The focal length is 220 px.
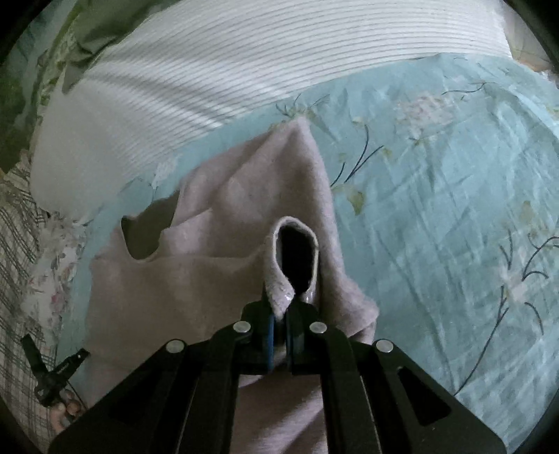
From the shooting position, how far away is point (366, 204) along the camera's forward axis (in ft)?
0.476

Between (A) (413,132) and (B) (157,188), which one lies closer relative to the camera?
(A) (413,132)

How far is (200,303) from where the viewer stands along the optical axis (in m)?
0.156

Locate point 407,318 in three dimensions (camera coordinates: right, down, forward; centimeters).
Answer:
(7.4, 5.0, 9.9)

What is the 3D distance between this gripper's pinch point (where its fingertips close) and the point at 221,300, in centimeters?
4.7

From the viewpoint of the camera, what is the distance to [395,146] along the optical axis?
0.499 ft

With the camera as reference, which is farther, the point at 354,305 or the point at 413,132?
the point at 413,132

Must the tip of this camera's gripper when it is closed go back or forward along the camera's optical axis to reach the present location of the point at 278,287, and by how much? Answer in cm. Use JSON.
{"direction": "back", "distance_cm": 3.3}

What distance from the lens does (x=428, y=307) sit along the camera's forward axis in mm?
94

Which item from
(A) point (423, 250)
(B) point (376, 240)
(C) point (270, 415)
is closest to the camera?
(C) point (270, 415)

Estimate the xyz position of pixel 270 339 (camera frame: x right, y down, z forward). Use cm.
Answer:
(-0.2, 4.1, 7.4)

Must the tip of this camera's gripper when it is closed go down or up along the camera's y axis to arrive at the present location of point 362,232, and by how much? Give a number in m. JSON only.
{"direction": "up", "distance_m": 0.035}

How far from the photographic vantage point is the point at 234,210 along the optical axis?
193 millimetres

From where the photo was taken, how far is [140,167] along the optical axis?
384 mm

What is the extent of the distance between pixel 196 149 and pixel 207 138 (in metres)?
0.027

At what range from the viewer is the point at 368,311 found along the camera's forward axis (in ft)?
0.312

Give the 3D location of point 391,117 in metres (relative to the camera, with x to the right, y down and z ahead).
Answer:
(0.112, -0.110, 0.168)

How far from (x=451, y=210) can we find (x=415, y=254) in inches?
1.66

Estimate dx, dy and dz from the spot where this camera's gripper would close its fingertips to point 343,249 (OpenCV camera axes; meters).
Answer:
(0.044, -0.023, 0.012)

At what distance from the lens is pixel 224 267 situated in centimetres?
15.9

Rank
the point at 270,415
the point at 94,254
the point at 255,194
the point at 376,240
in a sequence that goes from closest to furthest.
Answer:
1. the point at 270,415
2. the point at 376,240
3. the point at 255,194
4. the point at 94,254

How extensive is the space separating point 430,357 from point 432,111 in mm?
210

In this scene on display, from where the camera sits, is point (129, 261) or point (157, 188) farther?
point (157, 188)

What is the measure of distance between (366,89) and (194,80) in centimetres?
26.1

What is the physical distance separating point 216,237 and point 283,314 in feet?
0.394

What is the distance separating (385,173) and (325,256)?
8.8 centimetres

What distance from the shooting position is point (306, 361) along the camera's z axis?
65 millimetres
